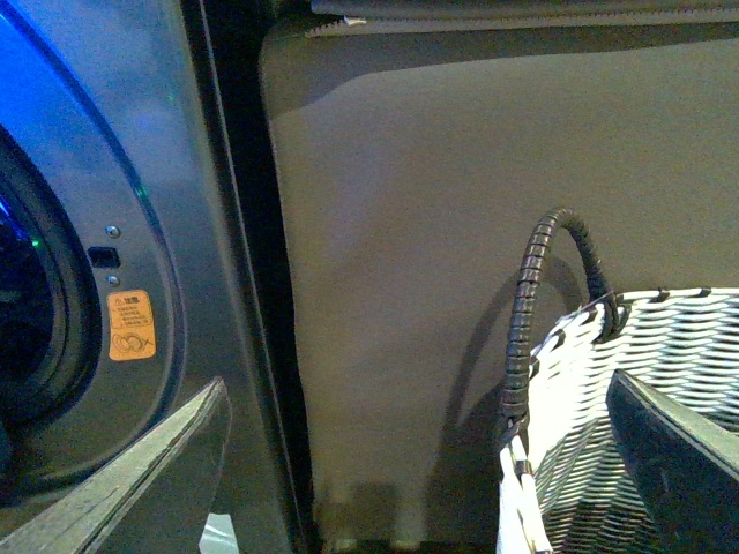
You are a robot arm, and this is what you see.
The real-world distance between the dark wrapped handle located at (527, 296) and the grey-and-white woven basket located at (579, 398) is approximately 15.9 centimeters.
Looking through the camera, pixel (77, 38) is about 23.7 centimeters away.
Measured from the camera, the closer of the grey-and-white woven basket located at (579, 398) and the dark wrapped handle located at (527, 296) is the dark wrapped handle.
The plain grey panel located at (404, 231) lies at roughly 30.2 centimeters from the camera.
The distance between the camera and pixel (390, 423) comes out to 37.4 centimeters.
Pixel (186, 253) appears at a camera distance of 29.7 centimeters.
